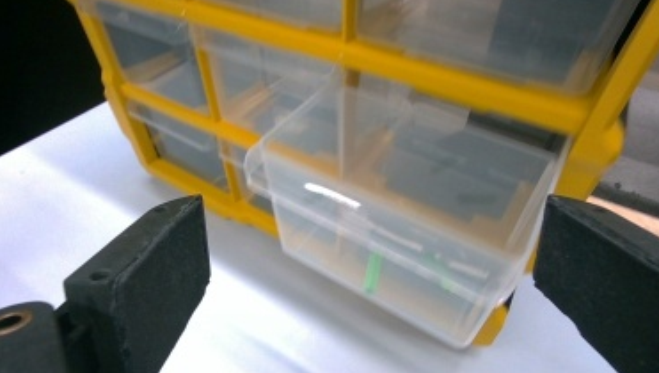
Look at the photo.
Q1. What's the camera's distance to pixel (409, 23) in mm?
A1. The depth is 185 millimeters.

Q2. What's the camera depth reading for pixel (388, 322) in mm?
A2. Pixel (388, 322) sits about 316 millimeters away.

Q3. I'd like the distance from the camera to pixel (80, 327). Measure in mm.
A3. Somewhere near 62 millimeters.

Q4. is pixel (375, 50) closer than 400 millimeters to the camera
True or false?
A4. true

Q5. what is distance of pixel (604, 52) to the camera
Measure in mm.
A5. It's roughly 146 millimeters from the lens.

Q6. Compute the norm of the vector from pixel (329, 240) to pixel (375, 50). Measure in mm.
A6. Estimated: 100 millimeters.

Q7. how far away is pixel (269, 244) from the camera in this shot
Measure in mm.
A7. Pixel (269, 244) sits about 376 millimeters away.

